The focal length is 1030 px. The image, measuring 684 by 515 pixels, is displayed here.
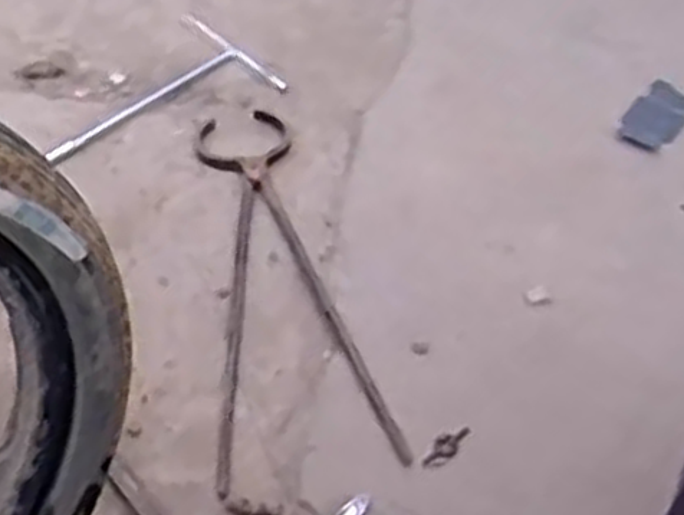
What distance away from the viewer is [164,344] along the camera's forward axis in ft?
3.235

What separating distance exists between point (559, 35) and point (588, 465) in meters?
0.590

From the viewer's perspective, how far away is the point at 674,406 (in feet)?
3.268

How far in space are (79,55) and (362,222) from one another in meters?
0.438

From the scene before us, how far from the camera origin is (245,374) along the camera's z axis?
3.281 feet

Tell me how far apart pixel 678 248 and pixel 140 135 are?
59.0cm

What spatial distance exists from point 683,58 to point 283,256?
0.571 m

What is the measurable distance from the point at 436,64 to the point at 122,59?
0.388m

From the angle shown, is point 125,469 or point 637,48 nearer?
point 125,469

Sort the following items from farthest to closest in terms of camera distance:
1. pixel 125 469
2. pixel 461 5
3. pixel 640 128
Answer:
pixel 461 5 > pixel 640 128 > pixel 125 469

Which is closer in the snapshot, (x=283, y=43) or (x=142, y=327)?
(x=142, y=327)

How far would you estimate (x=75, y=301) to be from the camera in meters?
0.663

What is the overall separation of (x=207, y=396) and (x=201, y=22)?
534 millimetres

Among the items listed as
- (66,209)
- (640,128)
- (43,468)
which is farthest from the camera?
(640,128)

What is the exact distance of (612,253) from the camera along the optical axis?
1.106m

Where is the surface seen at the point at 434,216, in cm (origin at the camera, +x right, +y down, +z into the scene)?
(10.0, -4.5, 113.8)

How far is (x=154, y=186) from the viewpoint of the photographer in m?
1.141

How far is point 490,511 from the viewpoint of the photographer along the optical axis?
2.998 feet

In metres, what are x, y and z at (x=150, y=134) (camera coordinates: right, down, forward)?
(-0.219, -0.140, 1.162)

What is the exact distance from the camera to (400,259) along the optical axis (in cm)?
108.7

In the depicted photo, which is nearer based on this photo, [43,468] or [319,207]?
[43,468]

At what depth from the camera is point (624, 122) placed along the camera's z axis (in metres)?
1.198

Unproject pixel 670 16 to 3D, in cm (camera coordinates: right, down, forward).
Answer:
(41.5, -30.6, 133.1)
